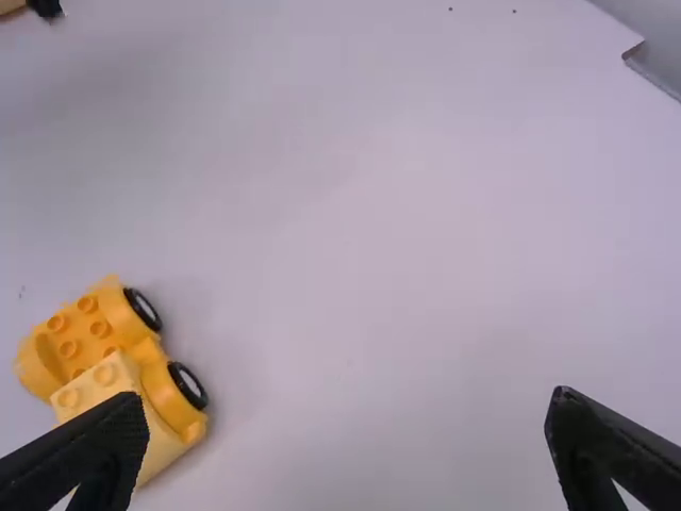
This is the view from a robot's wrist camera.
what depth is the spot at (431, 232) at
Approx. 0.240 meters.
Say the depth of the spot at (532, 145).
Approx. 0.262 meters.
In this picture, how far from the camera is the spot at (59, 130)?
Approx. 0.286 meters.
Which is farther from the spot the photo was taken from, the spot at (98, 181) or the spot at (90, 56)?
The spot at (90, 56).
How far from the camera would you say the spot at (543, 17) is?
Approx. 0.310 meters.
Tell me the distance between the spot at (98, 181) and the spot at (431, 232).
Approx. 0.213 meters.
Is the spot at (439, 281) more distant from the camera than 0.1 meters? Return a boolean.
True
